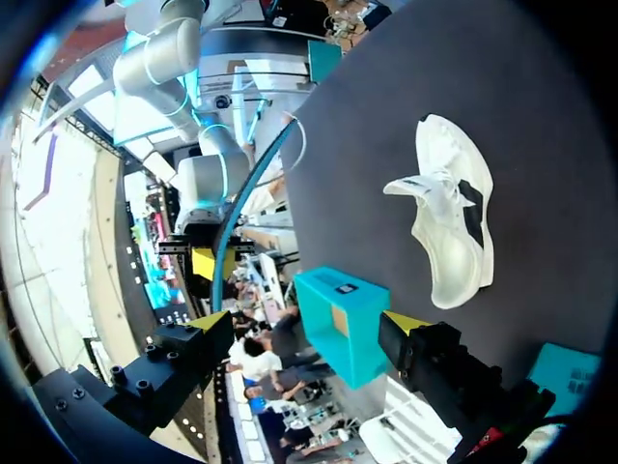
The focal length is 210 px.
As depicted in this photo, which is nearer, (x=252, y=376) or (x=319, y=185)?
(x=319, y=185)

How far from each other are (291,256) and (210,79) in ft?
10.323

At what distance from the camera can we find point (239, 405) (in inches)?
185.00

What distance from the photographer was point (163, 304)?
5.097 meters

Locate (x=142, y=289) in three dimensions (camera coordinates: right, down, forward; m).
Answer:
(-5.058, 1.618, 4.622)

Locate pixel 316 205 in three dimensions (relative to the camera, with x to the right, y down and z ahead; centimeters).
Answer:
(3.5, -12.0, 77.3)

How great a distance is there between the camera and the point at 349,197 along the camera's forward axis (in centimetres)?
56.8

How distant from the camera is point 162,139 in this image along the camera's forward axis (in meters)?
3.699

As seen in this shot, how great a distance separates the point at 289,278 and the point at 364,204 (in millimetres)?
2359

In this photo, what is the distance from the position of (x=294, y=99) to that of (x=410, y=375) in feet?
9.785

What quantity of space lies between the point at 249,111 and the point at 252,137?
34.06 inches

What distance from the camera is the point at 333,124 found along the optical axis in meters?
0.537

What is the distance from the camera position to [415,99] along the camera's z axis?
0.278 metres

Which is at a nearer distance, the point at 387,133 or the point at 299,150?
the point at 387,133

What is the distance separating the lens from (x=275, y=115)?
307.4 centimetres

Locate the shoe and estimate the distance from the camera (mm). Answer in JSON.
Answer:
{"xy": [449, 227], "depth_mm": 200}

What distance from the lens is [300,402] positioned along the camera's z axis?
3407 millimetres

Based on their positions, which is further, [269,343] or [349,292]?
[269,343]
